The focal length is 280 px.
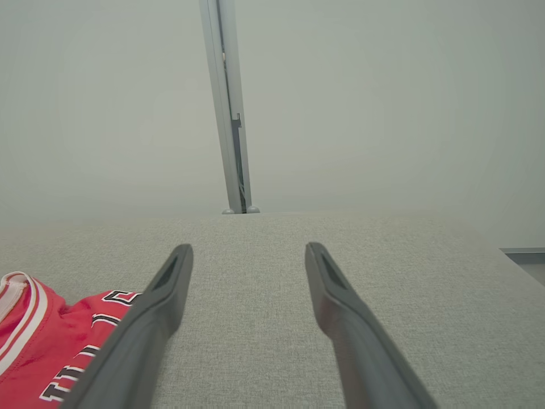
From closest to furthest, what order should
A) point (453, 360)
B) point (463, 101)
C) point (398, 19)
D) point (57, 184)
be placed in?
point (453, 360) < point (398, 19) < point (463, 101) < point (57, 184)

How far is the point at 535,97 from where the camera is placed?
0.696 meters

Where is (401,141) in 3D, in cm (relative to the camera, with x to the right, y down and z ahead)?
(31.8, -15.5, 74.4)

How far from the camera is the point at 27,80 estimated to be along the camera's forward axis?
25.86 inches

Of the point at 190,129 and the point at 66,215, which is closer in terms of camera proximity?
the point at 190,129

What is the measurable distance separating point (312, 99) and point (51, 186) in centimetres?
77.7

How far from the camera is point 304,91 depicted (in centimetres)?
69.4

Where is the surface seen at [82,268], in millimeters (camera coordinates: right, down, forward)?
(-267, 89, 361)

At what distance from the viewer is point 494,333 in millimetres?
269

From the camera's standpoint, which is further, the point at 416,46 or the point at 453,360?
the point at 416,46

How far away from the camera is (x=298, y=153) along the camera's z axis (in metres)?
0.756

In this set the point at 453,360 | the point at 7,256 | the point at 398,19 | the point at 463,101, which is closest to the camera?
the point at 453,360

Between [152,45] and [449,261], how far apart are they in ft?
2.344

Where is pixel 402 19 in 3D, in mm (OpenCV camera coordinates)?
(271, -386, 634)

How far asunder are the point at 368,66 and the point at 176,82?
0.443 m

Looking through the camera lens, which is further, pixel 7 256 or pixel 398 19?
pixel 398 19

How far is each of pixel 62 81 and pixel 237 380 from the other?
0.799 m

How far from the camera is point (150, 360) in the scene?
0.063 meters

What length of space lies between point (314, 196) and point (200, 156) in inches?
13.18

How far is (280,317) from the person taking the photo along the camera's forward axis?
0.920 ft

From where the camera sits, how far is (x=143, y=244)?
416 mm

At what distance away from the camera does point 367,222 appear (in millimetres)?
468

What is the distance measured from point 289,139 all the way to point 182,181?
31.5 centimetres
